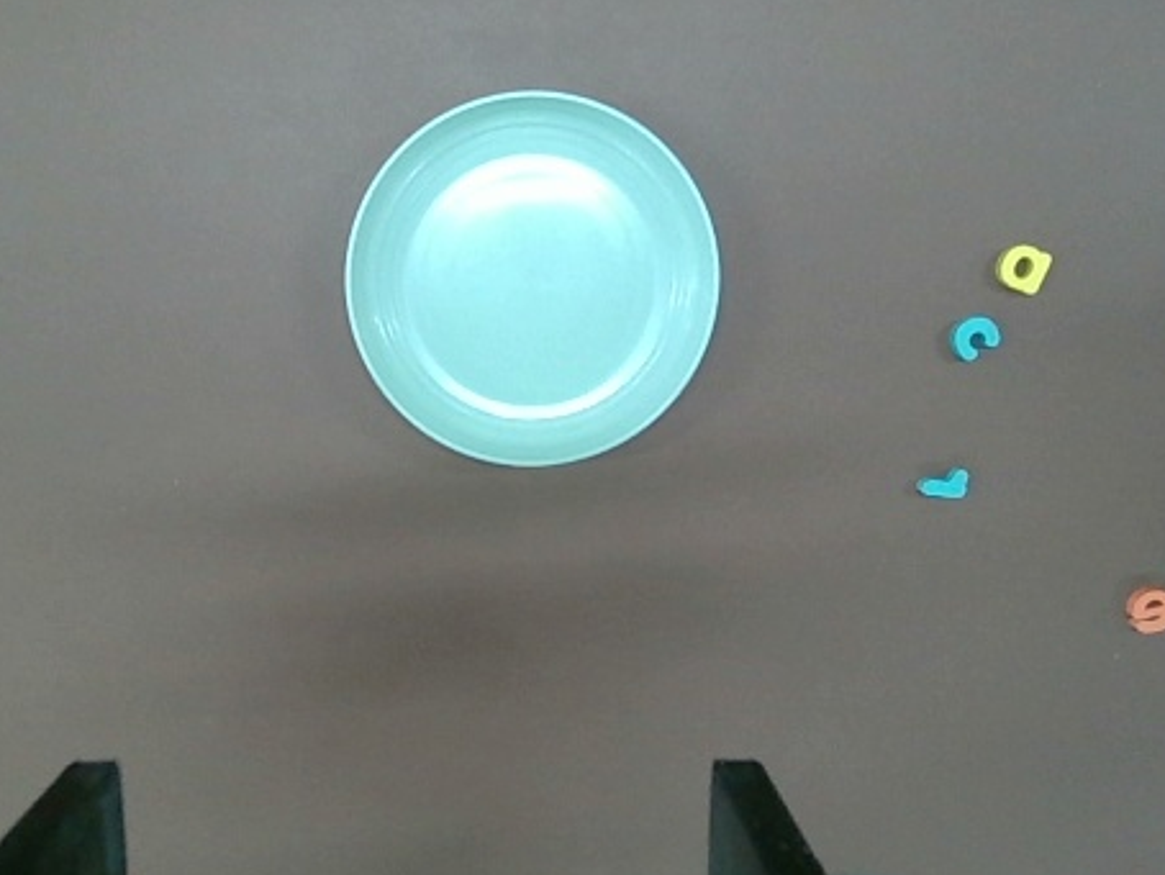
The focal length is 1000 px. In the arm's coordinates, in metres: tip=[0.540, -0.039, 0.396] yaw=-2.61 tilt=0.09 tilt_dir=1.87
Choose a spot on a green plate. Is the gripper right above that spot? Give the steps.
Green plate: pixel (535, 255)
Going straight down, the gripper lands at: (479, 392)
Error right in the image ≈ 0.031 m
Error up in the image ≈ 0.075 m
Image right, in the arm's axes = (cos(yaw), sin(yaw)) = (cos(-2.61), sin(-2.61)) = (-0.862, -0.507)
Image up, in the arm's axes = (-sin(yaw), cos(yaw)) = (0.507, -0.862)
Move = error right · image right + error up · image up = 0.031 · (-0.862, -0.507) + 0.075 · (0.507, -0.862) = (0.011, -0.080) m
New position = tip + move = (0.540, -0.039) + (0.011, -0.080) = (0.551, -0.119) m
Length of the move = √(0.011² + (-0.080)²) = 0.081 m
Lined up (within 0.02 m)? 0.081 ≥ 0.02, so no
